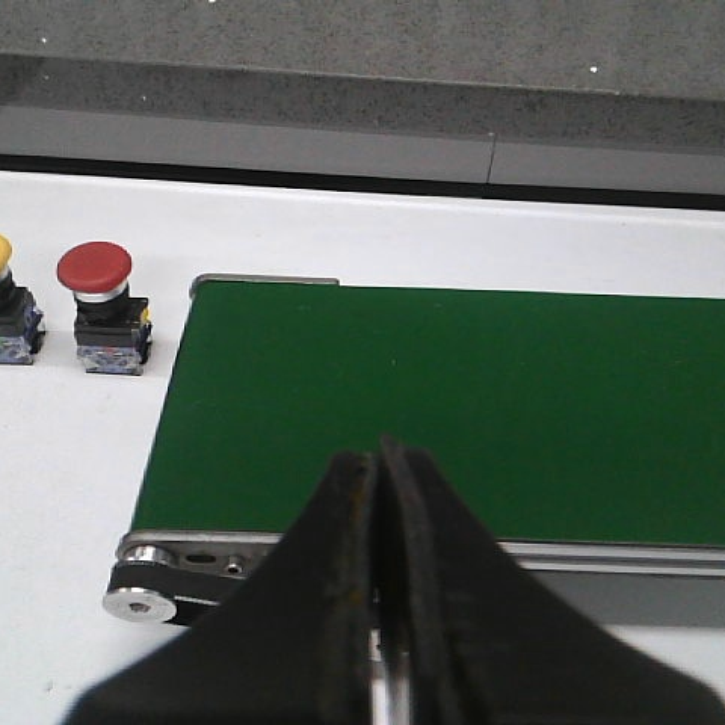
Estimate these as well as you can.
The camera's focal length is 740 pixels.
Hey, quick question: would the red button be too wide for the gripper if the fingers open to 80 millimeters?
nope
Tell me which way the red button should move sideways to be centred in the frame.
right
